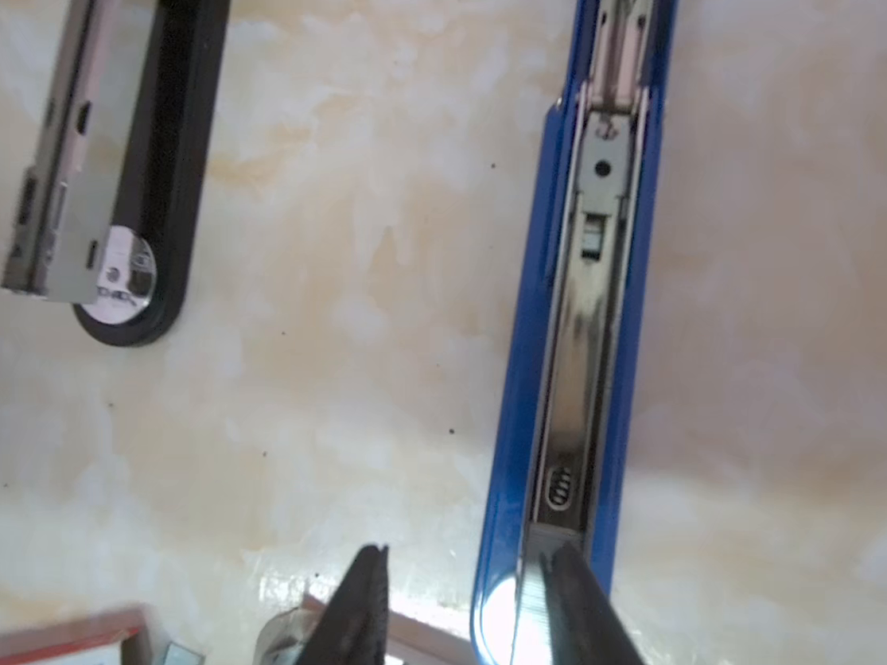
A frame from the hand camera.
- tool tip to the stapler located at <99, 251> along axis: 8 cm
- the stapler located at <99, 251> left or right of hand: left
